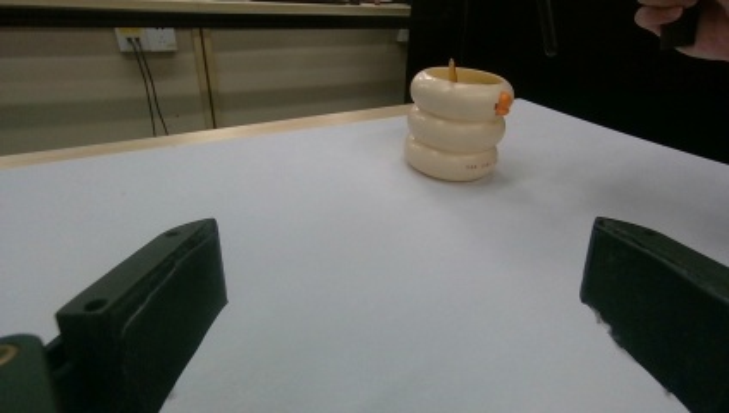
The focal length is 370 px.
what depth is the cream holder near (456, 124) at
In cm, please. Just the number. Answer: 35.5
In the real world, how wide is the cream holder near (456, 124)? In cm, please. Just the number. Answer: 9.7
